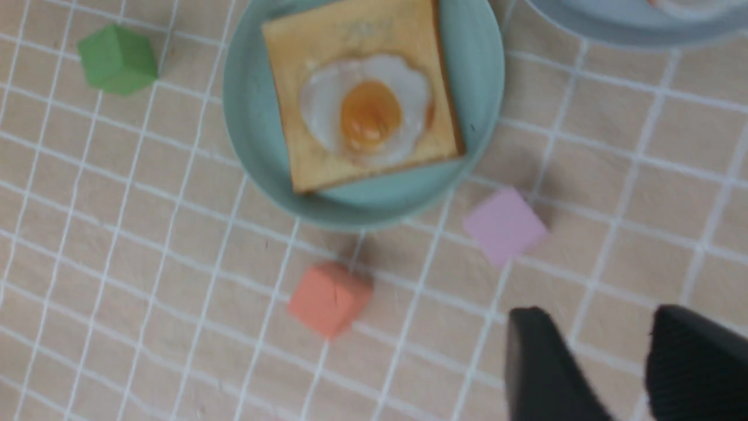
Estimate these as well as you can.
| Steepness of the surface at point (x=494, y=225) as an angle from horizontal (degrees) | 1° |
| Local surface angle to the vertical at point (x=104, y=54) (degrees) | 89° |
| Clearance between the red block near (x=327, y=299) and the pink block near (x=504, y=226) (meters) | 0.08 meters |
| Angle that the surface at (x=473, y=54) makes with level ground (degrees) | 16° |
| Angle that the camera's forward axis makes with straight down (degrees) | 19° |
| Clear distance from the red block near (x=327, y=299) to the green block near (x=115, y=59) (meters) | 0.19 meters |
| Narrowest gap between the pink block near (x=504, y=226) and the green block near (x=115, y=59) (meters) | 0.25 meters |
